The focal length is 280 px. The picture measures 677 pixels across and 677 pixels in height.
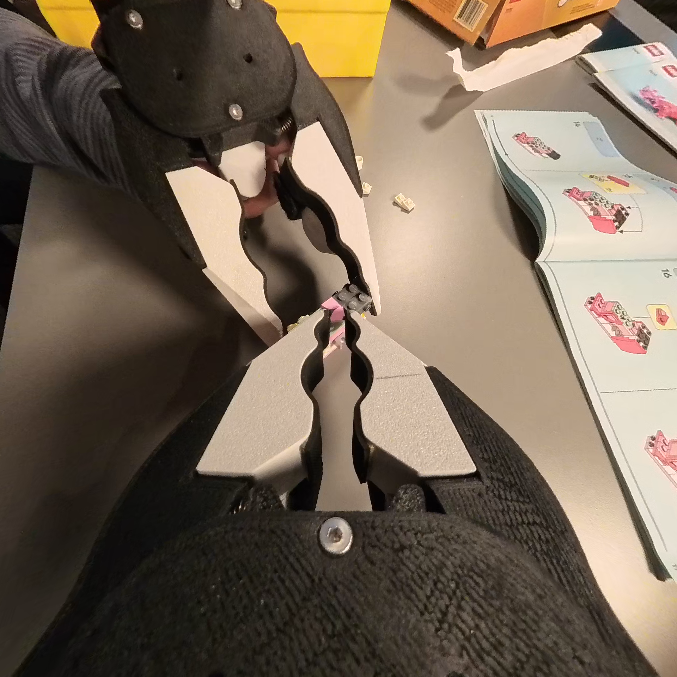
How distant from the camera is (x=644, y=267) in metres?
0.218

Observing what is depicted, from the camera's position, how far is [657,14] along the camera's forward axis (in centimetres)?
205.0

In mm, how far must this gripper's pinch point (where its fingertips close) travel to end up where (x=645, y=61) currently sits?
510

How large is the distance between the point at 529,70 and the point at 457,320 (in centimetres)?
34.1

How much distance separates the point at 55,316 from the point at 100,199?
0.102 metres

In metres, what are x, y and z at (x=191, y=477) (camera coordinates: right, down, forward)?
(-0.033, 0.031, 0.064)

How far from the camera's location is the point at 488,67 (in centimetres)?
30.4

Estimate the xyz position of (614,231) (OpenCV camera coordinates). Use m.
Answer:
(0.203, -0.079, 0.208)

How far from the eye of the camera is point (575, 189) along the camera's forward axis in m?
0.221

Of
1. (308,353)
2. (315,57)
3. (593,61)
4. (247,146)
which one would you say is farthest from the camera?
(593,61)

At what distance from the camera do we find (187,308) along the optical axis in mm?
190

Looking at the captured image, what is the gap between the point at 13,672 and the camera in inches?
4.72

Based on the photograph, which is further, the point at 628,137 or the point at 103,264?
the point at 628,137

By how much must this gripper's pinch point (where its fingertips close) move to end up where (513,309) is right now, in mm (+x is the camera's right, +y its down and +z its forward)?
(125, -7, 49)

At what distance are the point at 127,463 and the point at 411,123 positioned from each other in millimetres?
357

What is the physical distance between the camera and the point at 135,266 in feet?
0.656

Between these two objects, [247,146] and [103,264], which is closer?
[247,146]

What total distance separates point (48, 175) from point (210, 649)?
1.095 feet

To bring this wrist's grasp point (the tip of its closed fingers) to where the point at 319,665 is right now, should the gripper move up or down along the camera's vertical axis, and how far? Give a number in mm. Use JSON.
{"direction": "down", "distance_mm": 57}

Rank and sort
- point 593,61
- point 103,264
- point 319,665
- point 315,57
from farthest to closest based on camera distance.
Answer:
point 593,61 → point 315,57 → point 103,264 → point 319,665

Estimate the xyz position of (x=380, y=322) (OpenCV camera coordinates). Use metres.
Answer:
(0.029, -0.011, 0.193)

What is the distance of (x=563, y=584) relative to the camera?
0.047 m

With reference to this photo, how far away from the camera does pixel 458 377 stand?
181 mm

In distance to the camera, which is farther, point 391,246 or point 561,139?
point 561,139

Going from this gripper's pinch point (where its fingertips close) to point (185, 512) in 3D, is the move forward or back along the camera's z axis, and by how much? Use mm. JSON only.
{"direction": "back", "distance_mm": 96}

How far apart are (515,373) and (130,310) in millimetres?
254

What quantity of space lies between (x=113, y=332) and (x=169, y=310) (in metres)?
0.035
